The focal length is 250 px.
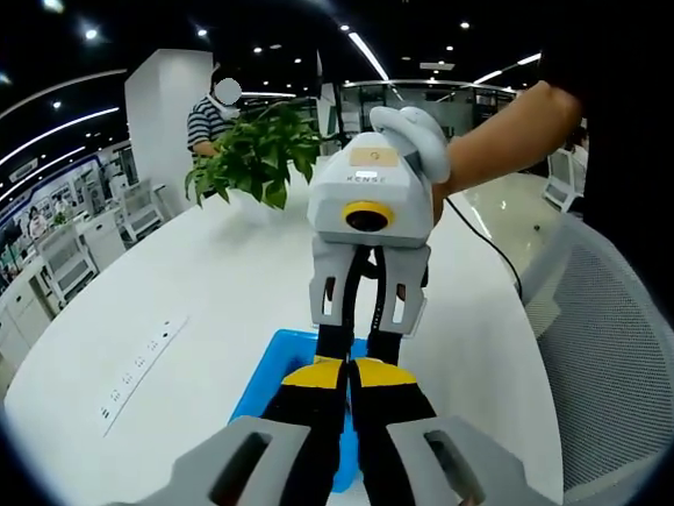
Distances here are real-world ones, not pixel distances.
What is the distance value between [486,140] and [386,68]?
19.405 ft

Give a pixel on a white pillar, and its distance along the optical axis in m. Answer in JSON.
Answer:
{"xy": [160, 109], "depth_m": 2.027}

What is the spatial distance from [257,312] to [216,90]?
1.459m

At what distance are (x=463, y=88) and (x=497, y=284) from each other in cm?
612.0

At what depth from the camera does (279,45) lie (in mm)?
3060

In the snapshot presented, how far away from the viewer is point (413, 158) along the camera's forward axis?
124 millimetres

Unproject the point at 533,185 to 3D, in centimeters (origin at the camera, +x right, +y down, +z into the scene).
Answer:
(357.8, -122.3, 328.0)

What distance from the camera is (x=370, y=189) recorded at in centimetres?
11.4

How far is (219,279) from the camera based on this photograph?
0.481 metres

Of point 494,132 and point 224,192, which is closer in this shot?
point 494,132

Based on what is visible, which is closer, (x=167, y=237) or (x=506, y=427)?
(x=506, y=427)

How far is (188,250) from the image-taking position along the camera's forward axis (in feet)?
2.047

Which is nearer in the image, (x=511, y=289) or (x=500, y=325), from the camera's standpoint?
(x=500, y=325)

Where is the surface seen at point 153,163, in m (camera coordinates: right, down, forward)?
(-2.281, -1.088, 2.262)

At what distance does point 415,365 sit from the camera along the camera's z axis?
0.889 feet

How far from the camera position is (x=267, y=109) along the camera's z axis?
574mm

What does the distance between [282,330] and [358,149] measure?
0.228 meters

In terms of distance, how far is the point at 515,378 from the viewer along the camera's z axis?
21.5 cm
